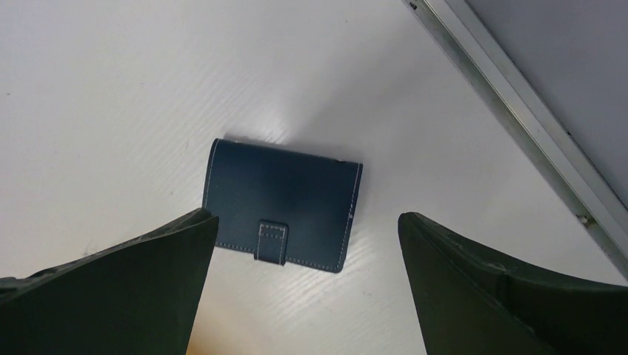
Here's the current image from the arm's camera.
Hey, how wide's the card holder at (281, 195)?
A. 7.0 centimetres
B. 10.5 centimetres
B. 10.5 centimetres
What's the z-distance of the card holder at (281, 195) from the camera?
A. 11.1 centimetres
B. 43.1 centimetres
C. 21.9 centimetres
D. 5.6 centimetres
C. 21.9 centimetres
